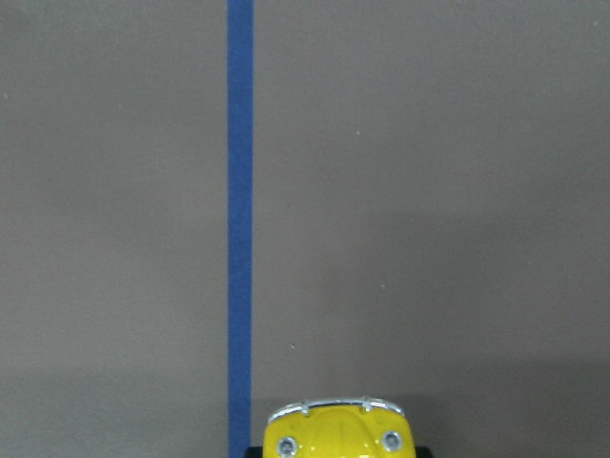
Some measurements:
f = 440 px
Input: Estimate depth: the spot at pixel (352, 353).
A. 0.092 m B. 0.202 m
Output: B. 0.202 m
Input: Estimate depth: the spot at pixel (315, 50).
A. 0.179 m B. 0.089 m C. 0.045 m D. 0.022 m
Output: A. 0.179 m
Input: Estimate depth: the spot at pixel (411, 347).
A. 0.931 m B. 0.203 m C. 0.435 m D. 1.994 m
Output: B. 0.203 m
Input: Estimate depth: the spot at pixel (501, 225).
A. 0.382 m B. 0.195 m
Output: B. 0.195 m
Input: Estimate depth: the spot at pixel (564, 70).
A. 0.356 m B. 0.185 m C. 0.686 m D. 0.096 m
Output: B. 0.185 m
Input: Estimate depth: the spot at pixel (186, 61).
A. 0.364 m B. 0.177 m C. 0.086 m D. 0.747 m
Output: B. 0.177 m
